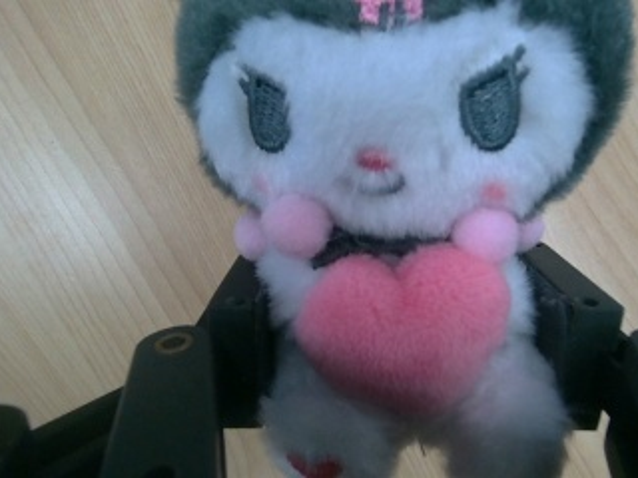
> Tell me how far into the scene the spot at <152, 118> sits, measured from the camera. Answer in cm. A rough figure will do.
The distance between the lens and the spot at <152, 118> is 25 cm.
> how far between the spot at <367, 168> and the spot at <455, 249>
Answer in cm. A rough figure will do.
The estimated distance from the spot at <455, 249> to the spot at <367, 168> is 2 cm.
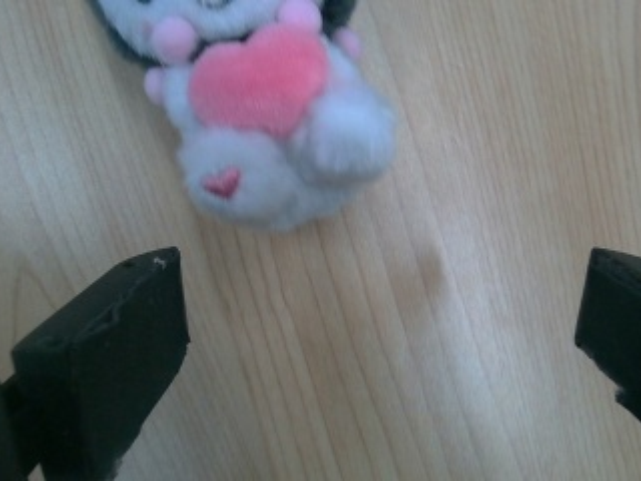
> Tell me how far into the scene the spot at <499, 173> sits, measured from the camera. Answer in cm. A rough figure will do.
The distance between the lens and the spot at <499, 173> is 15 cm.
> how far between the spot at <513, 437> and the spot at <169, 269>
Answer in cm. A rough figure will do.
The estimated distance from the spot at <169, 269> to the spot at <513, 437> is 13 cm.
